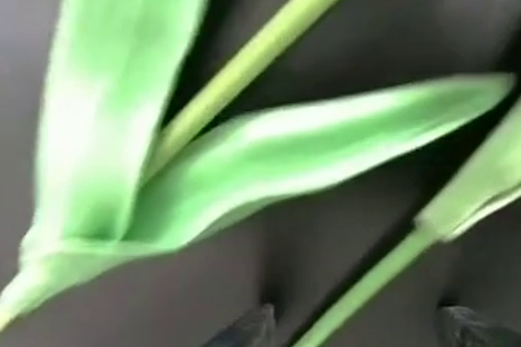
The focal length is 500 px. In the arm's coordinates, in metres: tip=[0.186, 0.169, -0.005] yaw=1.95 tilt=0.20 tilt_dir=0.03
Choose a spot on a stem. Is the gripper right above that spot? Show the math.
Stem: at (421, 239)
Going straight down, the gripper lands at: (370, 322)
Gap right in the image ≈ 0.008 m
Gap up in the image ≈ 0.023 m
Image right, in the arm's axes = (cos(yaw), sin(yaw)) = (cos(1.95), sin(1.95)) = (-0.370, 0.929)
Image up, in the arm's axes = (-sin(yaw), cos(yaw)) = (-0.929, -0.370)
Move = gap right · image right + gap up · image up = 0.008 · (-0.370, 0.929) + 0.023 · (-0.929, -0.370) = (-0.024, -0.001) m
Target = tip + move = (0.186, 0.169) + (-0.024, -0.001) = (0.162, 0.168) m
Distance to move = √((-0.024)² + (-0.001)²) = 0.024 m
Lined up (within 0.02 m)? 0.024 ≥ 0.02, so no
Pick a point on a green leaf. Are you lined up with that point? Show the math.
Green leaf: at (287, 151)
Going straight down, the gripper lands at: (370, 322)
Gap right in the image ≈ -0.016 m
Gap up in the image ≈ 0.040 m
Image right, in the arm's axes = (cos(yaw), sin(yaw)) = (cos(1.95), sin(1.95)) = (-0.370, 0.929)
Image up, in the arm's axes = (-sin(yaw), cos(yaw)) = (-0.929, -0.370)
Move = gap right · image right + gap up · image up = -0.016 · (-0.370, 0.929) + 0.040 · (-0.929, -0.370) = (-0.031, -0.030) m
Target = tip + move = (0.186, 0.169) + (-0.031, -0.030) = (0.155, 0.139) m
Distance to move = √((-0.031)² + (-0.030)²) = 0.043 m
Lined up (within 0.02 m)? 0.043 ≥ 0.02, so no
